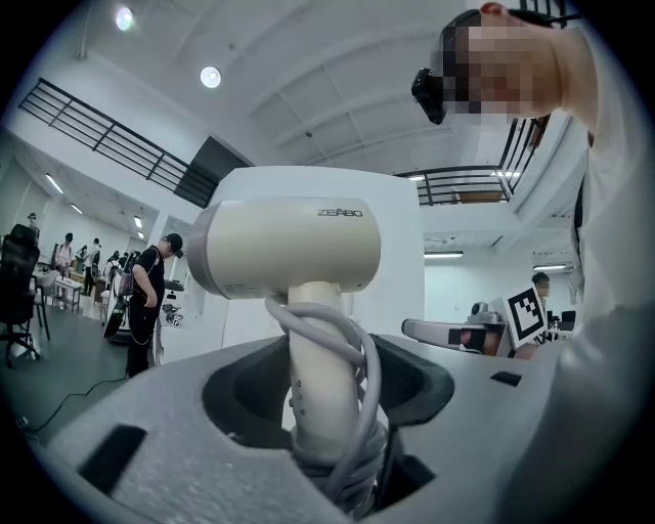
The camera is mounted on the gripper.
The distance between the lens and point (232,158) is 370 cm.
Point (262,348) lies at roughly 8 cm from the camera.
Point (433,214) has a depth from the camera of 219 cm.
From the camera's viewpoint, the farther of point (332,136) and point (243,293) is point (332,136).
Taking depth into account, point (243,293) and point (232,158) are 546 cm apart.
